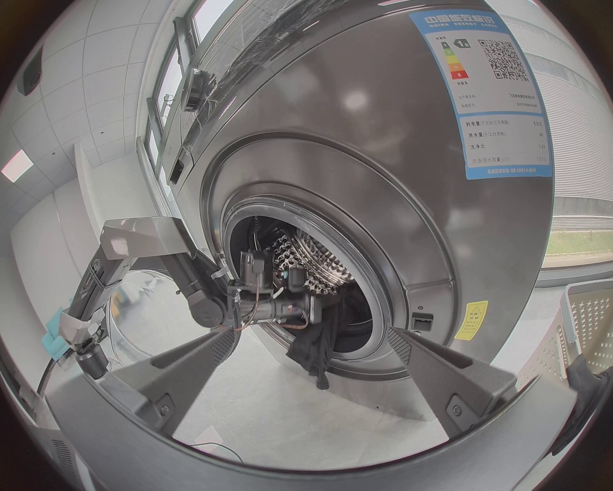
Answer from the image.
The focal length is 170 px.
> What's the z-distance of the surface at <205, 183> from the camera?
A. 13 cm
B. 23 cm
B.
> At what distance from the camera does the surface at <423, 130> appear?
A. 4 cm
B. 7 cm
B.
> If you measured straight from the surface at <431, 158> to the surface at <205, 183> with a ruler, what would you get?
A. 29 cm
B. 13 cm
A.
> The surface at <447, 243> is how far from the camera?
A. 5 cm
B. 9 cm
B.
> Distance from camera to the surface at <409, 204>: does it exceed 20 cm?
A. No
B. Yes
A.
